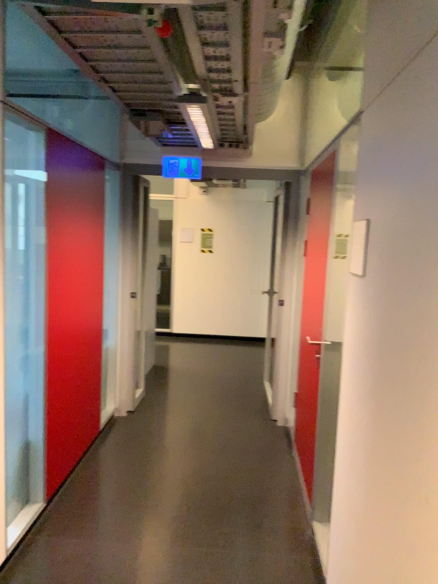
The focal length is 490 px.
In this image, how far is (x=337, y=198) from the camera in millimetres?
2514

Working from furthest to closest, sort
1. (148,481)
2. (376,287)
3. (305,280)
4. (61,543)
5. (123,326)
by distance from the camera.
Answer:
(123,326) > (305,280) > (148,481) > (61,543) > (376,287)

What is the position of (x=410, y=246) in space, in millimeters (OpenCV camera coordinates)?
(524, -107, 1330)

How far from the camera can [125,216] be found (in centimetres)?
406

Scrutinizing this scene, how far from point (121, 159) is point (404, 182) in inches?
122

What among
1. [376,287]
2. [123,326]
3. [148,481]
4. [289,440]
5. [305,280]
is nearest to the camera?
[376,287]

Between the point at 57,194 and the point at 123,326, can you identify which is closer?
the point at 57,194

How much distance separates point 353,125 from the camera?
2486 millimetres

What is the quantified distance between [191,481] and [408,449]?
224 centimetres

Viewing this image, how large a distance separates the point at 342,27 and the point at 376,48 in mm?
1661

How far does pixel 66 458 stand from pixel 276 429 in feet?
5.82

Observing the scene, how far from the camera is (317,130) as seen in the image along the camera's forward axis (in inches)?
156

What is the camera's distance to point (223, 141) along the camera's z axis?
11.1ft

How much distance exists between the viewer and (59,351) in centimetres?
283

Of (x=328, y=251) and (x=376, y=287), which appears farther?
(x=328, y=251)

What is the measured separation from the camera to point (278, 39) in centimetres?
178

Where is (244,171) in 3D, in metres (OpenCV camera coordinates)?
(0.22, -0.95, 4.07)

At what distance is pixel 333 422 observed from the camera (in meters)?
2.56

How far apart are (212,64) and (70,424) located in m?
2.28

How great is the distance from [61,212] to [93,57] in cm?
103

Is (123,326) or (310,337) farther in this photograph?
(123,326)

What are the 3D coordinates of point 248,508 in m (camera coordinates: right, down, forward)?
(0.18, 1.32, 2.89)

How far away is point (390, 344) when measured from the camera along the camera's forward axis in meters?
1.44
